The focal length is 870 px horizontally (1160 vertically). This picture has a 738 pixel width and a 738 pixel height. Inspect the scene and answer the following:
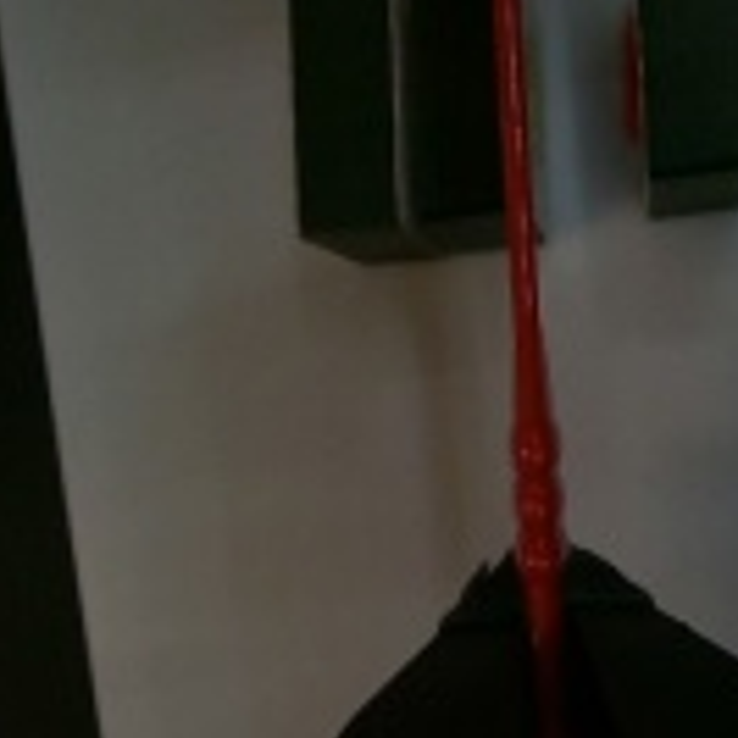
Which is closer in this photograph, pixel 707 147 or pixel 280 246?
pixel 707 147

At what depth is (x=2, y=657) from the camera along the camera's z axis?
0.24 meters

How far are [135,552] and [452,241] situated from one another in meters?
0.10

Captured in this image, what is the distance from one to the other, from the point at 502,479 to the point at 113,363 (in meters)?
0.10

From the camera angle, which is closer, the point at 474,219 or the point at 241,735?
the point at 474,219

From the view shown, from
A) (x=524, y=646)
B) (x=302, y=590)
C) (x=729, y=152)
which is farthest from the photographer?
(x=302, y=590)

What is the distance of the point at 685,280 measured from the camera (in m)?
0.19

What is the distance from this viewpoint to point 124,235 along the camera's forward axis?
0.770 ft

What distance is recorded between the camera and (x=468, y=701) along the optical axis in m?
0.09

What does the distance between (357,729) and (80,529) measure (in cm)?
16.9

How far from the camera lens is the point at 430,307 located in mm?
207

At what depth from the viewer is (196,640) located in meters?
0.23

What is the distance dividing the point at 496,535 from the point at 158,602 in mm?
89

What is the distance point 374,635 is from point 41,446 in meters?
0.10

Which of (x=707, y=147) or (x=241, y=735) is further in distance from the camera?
(x=241, y=735)

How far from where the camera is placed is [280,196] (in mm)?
221

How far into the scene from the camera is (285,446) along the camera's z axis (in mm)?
218

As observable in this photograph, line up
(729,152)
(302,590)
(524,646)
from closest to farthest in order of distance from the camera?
(524,646) → (729,152) → (302,590)

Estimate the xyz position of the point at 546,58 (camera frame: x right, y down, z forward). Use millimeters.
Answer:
(41, -53, 200)

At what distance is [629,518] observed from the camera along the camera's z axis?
19.0 centimetres

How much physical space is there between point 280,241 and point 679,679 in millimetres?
152

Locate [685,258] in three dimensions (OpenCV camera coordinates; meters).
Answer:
(0.070, -0.019, 0.188)

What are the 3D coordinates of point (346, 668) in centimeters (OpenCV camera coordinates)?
(-0.5, 5.5, 21.1)
